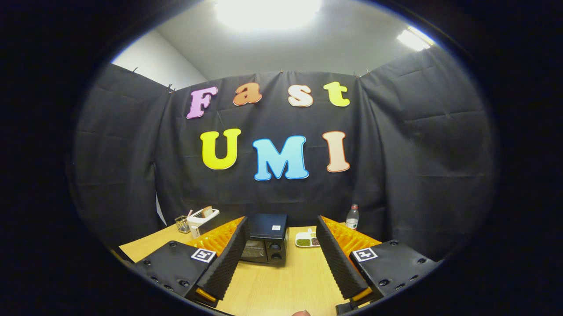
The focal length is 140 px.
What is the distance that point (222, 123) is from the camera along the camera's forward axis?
35.31 inches

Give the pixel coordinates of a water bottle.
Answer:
(352, 217)

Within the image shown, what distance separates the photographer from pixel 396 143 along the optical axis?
26.92 inches

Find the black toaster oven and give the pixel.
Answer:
[265, 239]

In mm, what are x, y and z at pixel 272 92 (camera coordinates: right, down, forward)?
(-96, -579, 907)

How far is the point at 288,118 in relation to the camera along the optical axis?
2.990 ft

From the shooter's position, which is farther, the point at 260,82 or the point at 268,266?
the point at 260,82

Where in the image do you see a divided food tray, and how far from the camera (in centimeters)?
(307, 240), 57.2 centimeters

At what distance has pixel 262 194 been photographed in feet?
2.93

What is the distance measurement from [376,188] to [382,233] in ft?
1.19

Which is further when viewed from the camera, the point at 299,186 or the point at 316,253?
the point at 299,186

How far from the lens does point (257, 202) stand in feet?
2.92

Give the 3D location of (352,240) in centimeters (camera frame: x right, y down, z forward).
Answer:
(5.1, 6.8, 8.7)

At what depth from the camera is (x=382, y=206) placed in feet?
2.42

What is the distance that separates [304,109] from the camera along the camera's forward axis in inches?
36.11

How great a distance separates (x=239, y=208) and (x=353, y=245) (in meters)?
0.92

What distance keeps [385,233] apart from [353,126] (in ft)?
2.84

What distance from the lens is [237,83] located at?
0.90m

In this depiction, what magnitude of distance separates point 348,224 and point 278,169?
552 millimetres

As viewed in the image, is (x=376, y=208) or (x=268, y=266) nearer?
(x=268, y=266)

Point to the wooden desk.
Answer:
(281, 285)
